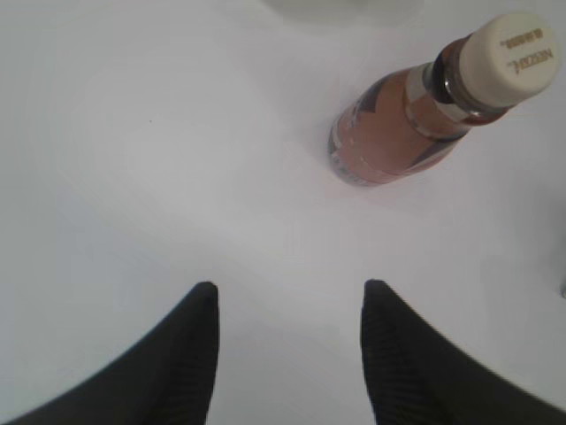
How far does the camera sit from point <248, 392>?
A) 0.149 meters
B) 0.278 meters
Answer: B
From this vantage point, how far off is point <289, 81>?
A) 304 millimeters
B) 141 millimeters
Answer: A
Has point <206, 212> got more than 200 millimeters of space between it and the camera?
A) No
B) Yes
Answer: B
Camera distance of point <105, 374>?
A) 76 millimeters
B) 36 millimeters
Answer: A
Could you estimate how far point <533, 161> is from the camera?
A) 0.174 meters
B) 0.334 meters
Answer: B
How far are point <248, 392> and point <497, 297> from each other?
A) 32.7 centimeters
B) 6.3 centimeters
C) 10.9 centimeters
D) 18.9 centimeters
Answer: D
